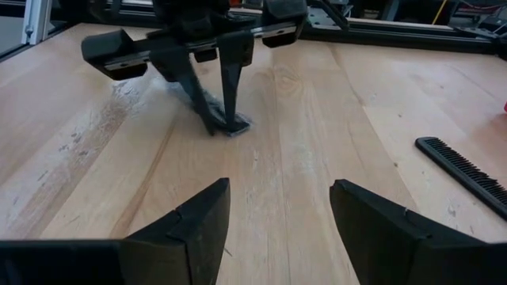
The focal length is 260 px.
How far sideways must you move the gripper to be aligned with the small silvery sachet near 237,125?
Maybe 2.8 centimeters left.
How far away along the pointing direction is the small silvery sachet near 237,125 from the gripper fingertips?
Looks like 13.2 centimeters.
